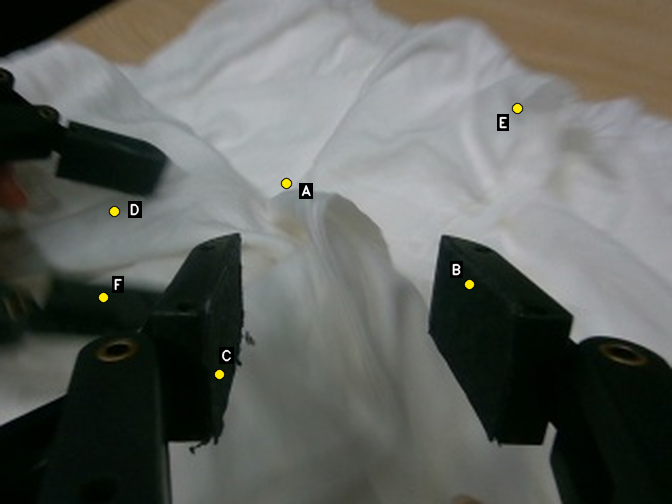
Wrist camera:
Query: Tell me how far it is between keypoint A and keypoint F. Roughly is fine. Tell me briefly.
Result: The distance is about 15 cm.
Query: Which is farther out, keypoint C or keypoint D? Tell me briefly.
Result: The more distant is keypoint D.
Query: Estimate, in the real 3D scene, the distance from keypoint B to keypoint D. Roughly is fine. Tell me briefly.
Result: ~18 cm
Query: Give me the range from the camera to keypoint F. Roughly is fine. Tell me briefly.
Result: Depth: 14 cm.
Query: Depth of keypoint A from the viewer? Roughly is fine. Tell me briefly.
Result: Depth: 28 cm.
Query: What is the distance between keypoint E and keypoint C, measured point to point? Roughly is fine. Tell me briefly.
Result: Approximately 26 cm.
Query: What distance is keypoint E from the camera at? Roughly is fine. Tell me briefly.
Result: About 28 cm from the camera.
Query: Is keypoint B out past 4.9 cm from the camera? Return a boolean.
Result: true
